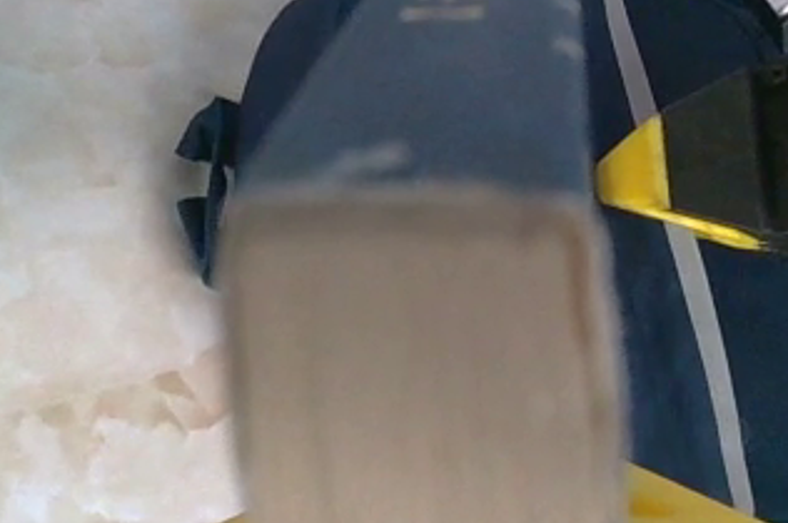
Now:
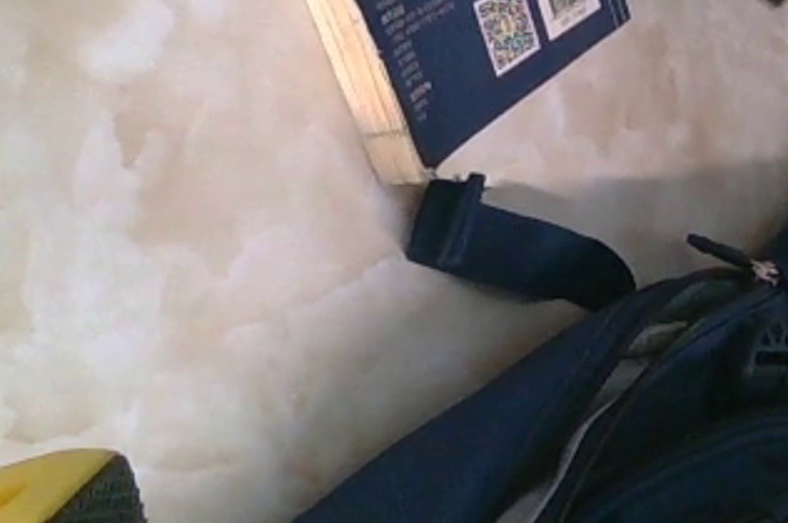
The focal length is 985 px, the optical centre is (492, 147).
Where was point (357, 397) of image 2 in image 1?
hidden
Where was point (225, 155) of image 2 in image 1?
out of view
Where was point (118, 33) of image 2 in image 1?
out of view
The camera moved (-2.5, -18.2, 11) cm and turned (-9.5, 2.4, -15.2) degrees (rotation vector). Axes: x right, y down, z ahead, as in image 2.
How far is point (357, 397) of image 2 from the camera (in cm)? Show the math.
Match in image 1: hidden, so can't triangulate
Depth ≈ 27.9 cm
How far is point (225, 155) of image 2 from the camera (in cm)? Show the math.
Match in image 1: out of view, so can't triangulate
Depth ≈ 24.9 cm
